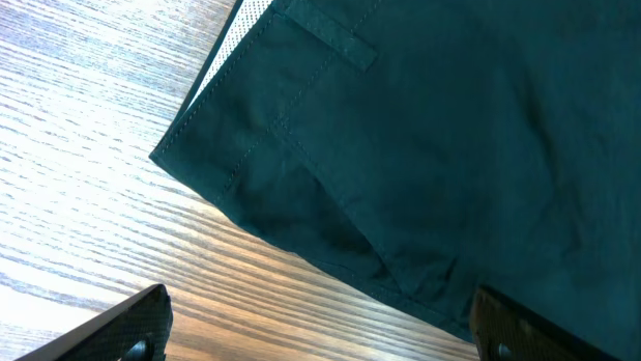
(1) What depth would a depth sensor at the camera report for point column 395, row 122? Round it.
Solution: 7 inches from the camera.
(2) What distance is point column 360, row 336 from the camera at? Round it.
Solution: Somewhere near 10 inches.
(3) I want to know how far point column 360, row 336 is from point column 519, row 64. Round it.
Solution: 8 inches
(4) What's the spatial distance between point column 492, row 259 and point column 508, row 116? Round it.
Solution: roughly 4 inches
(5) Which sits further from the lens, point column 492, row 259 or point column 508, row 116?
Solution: Point column 492, row 259, it's more distant.
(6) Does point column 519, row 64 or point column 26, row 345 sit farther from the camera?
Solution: I think point column 26, row 345.
